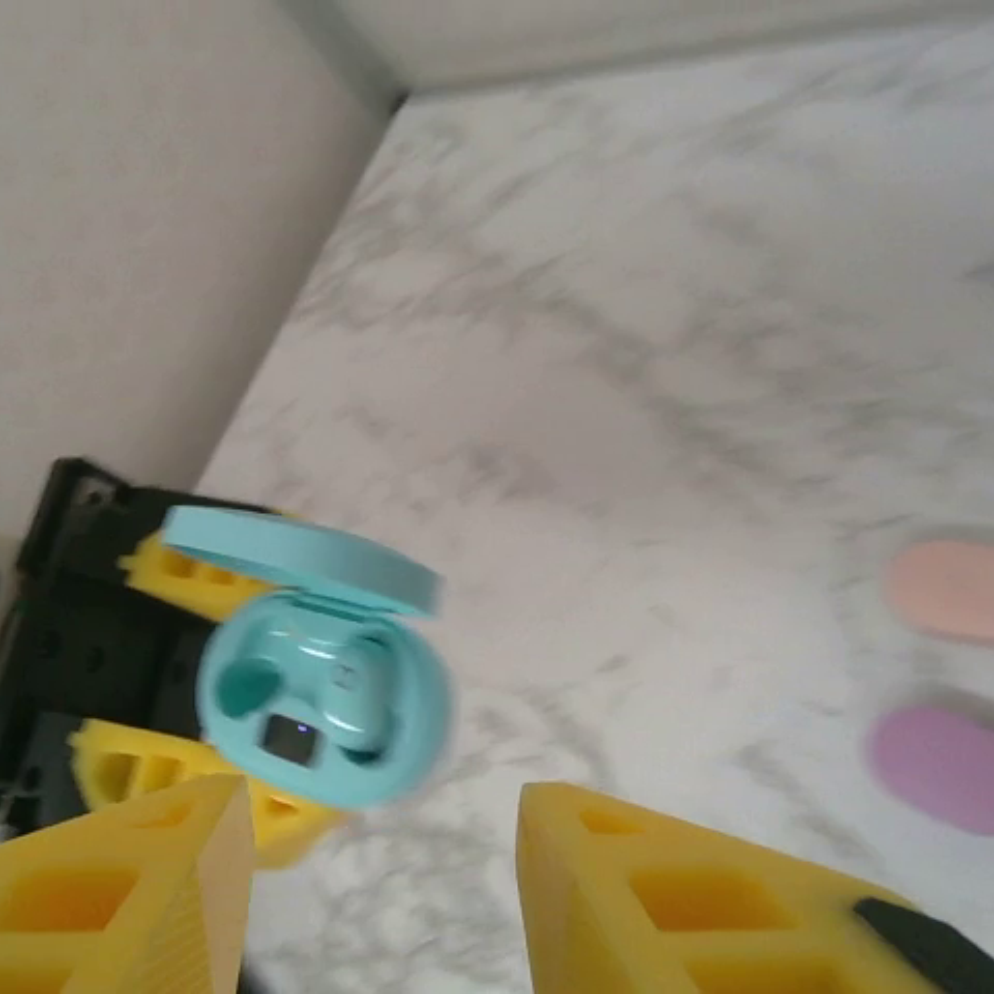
(1) Give the along-axis distance from the fingertip plane to the teal charging case at pixel (324, 698). No need to be exact. Tell me briefly.
Solution: 6 cm more.
